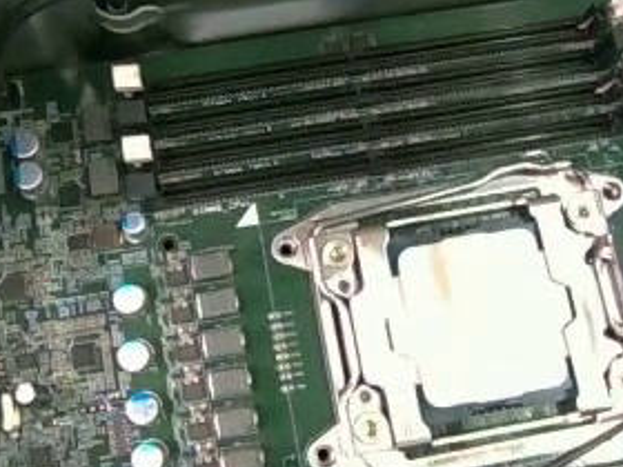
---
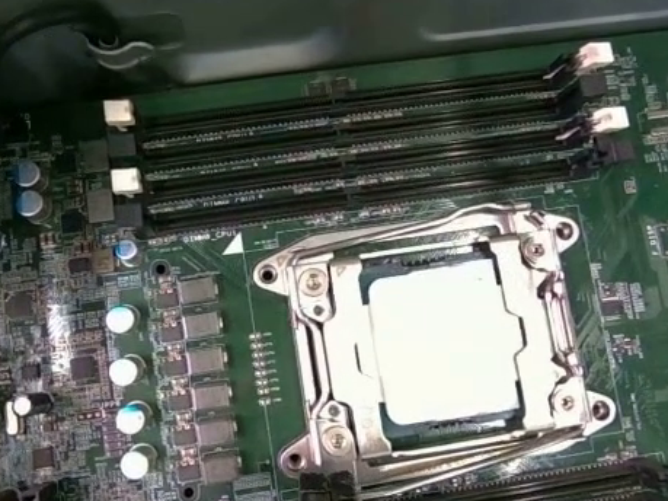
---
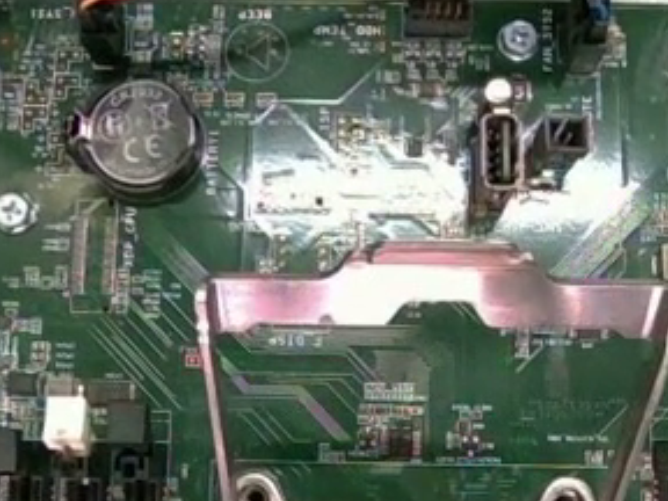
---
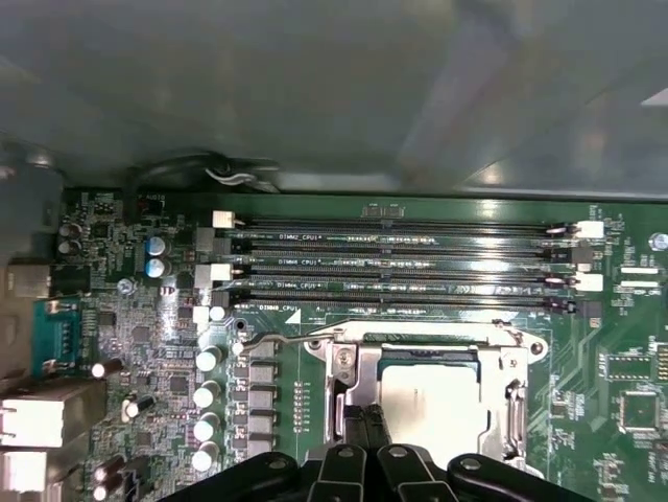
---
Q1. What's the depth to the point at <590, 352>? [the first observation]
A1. 24.0 centimetres

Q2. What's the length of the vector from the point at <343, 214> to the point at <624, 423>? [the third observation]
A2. 6.4 centimetres

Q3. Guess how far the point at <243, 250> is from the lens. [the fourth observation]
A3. 17.3 centimetres

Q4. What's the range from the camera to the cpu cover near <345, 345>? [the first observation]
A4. 23.8 centimetres

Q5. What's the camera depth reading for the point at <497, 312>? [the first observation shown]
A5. 23.8 centimetres

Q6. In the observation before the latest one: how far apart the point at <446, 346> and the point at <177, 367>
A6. 4.9 centimetres

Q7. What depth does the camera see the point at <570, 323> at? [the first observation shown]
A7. 24.0 centimetres

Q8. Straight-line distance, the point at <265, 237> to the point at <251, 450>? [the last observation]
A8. 8.8 centimetres

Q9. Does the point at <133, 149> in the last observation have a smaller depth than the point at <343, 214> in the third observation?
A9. yes

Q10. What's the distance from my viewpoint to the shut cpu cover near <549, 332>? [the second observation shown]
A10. 17.7 centimetres

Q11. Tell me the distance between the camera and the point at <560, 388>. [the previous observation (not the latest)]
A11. 16.5 centimetres

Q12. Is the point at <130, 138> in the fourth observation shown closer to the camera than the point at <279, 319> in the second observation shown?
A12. yes

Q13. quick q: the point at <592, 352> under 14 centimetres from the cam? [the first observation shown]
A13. no

